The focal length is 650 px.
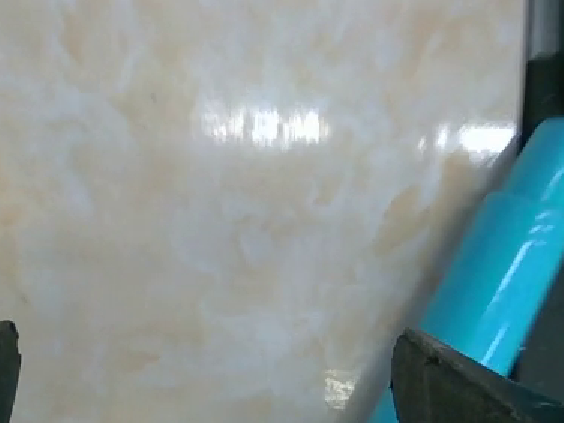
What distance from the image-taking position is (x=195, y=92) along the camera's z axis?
0.838 ft

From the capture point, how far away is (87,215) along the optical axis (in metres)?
0.25

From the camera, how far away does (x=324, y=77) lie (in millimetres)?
260

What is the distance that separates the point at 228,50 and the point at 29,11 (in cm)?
8.1

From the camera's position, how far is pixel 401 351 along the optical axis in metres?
0.14

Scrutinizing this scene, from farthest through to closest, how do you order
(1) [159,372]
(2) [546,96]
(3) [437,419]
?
1. (2) [546,96]
2. (1) [159,372]
3. (3) [437,419]

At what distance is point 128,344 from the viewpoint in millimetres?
241

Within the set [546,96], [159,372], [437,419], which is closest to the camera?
[437,419]

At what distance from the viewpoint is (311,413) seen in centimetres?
24.4

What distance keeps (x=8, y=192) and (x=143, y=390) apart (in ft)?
0.31

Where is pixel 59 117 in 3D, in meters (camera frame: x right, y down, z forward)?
(-0.088, -0.037, 0.249)

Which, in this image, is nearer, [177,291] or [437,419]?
[437,419]

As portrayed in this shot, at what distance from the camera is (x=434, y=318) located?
9.03 inches

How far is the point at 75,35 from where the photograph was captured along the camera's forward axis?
10.00 inches

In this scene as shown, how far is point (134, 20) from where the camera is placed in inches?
10.11

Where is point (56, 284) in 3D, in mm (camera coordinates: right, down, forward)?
(-87, 28, 241)

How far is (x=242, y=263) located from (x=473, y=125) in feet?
0.34

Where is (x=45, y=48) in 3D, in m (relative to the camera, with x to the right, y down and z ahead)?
(-0.094, -0.065, 0.252)

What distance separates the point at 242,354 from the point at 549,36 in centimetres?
16.9

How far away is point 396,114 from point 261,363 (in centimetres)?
10.9

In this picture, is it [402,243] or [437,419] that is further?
[402,243]

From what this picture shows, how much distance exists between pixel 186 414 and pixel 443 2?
0.19 metres

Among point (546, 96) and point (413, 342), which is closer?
point (413, 342)
